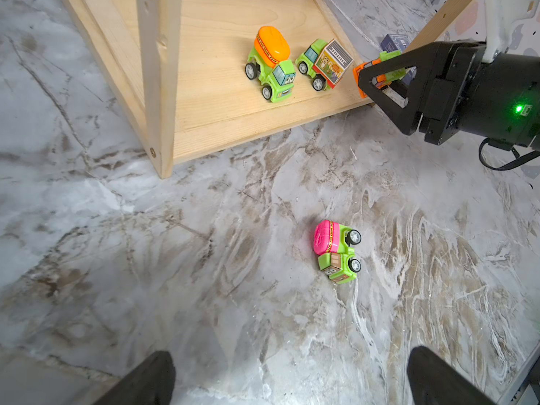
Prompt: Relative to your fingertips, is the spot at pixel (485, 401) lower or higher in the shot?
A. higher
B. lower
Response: B. lower

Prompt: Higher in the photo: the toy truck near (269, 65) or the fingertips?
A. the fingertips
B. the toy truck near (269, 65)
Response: B. the toy truck near (269, 65)

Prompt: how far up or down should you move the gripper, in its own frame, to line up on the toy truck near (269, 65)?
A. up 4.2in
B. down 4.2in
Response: A. up 4.2in

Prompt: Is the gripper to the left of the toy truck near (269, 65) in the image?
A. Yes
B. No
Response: B. No

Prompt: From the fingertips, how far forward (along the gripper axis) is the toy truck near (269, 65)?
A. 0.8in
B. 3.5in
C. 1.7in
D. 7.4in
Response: D. 7.4in

